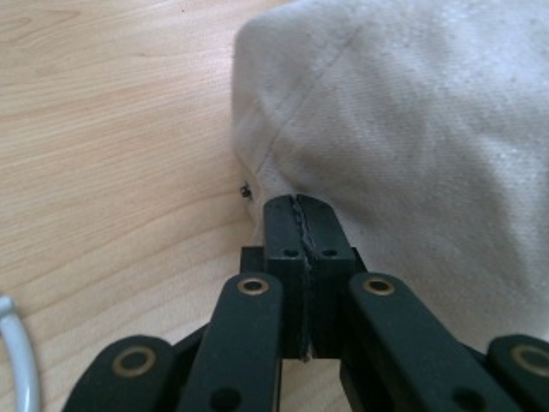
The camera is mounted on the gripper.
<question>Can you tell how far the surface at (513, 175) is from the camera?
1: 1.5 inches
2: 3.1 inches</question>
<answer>2: 3.1 inches</answer>
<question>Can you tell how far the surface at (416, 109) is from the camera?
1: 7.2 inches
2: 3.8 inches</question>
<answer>2: 3.8 inches</answer>
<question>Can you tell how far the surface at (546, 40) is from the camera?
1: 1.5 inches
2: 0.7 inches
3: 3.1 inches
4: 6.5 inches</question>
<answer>3: 3.1 inches</answer>
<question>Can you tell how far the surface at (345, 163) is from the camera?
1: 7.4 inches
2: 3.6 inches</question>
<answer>2: 3.6 inches</answer>
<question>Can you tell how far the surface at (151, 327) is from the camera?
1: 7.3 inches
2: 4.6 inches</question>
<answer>2: 4.6 inches</answer>
